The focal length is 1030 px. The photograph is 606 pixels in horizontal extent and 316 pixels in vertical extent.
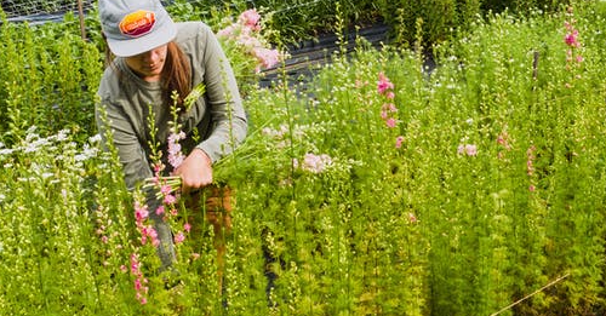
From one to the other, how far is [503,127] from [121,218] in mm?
1781

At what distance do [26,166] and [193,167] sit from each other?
1225 millimetres

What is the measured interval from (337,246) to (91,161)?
56.4 inches

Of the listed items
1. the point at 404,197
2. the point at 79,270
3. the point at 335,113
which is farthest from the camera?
the point at 335,113

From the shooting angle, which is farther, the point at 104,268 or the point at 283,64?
the point at 283,64

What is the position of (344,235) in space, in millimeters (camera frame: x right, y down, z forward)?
(142, 259, 3453)

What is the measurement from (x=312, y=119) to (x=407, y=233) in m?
1.45

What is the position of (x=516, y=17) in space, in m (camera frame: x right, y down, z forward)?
(1.84, -1.21, 8.74)

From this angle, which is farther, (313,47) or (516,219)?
(313,47)

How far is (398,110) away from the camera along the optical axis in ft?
17.0

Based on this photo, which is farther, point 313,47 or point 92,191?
point 313,47

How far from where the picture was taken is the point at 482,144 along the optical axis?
171 inches

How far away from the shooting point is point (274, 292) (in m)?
3.35

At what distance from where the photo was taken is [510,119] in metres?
4.71

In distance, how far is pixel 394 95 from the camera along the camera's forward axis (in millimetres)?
5320

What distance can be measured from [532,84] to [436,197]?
1639 mm

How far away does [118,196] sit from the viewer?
11.6ft

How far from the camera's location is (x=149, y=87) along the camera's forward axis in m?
3.90

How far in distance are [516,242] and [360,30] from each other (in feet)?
19.8

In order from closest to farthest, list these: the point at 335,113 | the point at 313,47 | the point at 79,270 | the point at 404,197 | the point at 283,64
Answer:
the point at 79,270
the point at 404,197
the point at 335,113
the point at 283,64
the point at 313,47

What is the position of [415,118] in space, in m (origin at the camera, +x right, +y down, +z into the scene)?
(0.45, -0.16, 4.12)

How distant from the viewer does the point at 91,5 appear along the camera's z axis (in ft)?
33.4

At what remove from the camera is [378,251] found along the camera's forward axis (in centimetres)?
362
